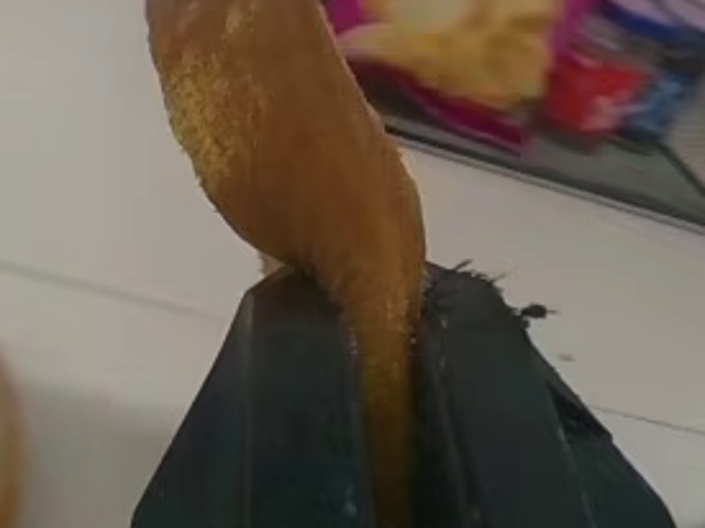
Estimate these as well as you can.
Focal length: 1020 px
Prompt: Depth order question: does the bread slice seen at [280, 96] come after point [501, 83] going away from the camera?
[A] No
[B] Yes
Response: [A] No

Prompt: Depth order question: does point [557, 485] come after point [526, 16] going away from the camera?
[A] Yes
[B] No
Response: [B] No

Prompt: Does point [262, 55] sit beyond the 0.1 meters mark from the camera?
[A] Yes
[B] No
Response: [B] No

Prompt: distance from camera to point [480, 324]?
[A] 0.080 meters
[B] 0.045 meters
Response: [A] 0.080 meters

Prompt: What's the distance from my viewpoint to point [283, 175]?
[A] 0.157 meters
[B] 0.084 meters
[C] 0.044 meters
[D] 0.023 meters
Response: [B] 0.084 meters

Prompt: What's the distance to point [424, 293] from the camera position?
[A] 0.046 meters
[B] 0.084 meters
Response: [B] 0.084 meters

